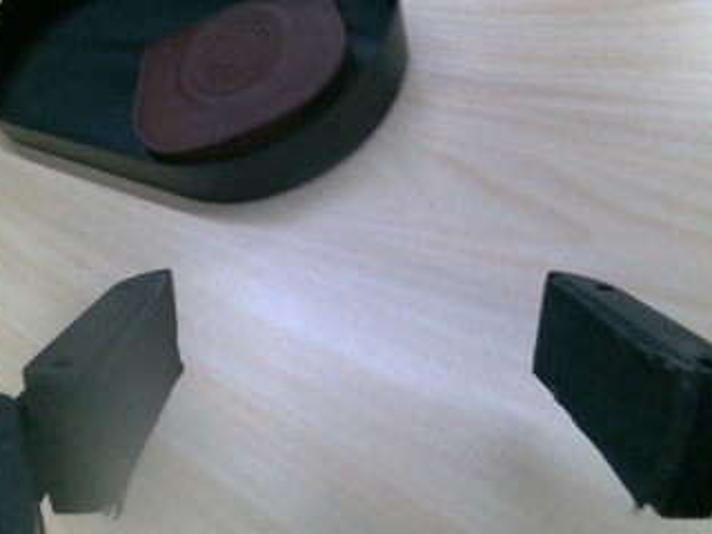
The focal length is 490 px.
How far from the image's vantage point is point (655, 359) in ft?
0.239

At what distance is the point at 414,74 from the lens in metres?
0.226

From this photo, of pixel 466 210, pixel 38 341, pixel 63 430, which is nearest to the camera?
pixel 63 430

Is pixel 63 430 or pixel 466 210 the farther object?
pixel 466 210

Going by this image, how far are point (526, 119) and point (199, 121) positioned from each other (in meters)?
0.138

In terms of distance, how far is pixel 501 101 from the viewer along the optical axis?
0.209 metres

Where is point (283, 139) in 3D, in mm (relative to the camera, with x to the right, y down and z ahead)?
(-31, -54, 201)

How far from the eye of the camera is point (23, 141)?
0.270 metres

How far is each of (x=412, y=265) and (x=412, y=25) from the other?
131mm

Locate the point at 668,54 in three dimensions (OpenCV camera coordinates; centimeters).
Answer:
(12.1, -8.3, 19.9)

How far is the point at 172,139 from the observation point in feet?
0.687

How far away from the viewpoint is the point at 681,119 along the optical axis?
186mm

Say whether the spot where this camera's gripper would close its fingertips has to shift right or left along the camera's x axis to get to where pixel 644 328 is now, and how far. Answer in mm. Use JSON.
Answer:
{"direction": "right", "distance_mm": 46}

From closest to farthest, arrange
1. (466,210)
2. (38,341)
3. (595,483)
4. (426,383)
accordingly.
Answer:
(595,483) → (426,383) → (466,210) → (38,341)

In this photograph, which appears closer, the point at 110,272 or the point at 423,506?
the point at 423,506

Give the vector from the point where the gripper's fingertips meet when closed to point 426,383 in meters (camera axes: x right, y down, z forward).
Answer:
(0.025, 0.033, 0.054)

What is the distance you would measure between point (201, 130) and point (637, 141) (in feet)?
0.564

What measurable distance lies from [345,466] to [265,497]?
3.0 cm

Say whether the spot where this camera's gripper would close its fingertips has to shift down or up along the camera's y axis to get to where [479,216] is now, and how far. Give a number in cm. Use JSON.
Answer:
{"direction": "up", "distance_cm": 2.5}

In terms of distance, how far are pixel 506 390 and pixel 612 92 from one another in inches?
4.95

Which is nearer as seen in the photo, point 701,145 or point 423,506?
point 423,506

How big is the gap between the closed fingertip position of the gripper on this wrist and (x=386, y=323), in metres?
0.068

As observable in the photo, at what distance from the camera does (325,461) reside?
0.162 metres

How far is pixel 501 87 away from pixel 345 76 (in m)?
0.067

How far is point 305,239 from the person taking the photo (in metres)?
0.202

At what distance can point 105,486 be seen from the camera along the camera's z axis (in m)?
0.068

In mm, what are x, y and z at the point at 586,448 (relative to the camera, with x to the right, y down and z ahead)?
(67, 53, 148)
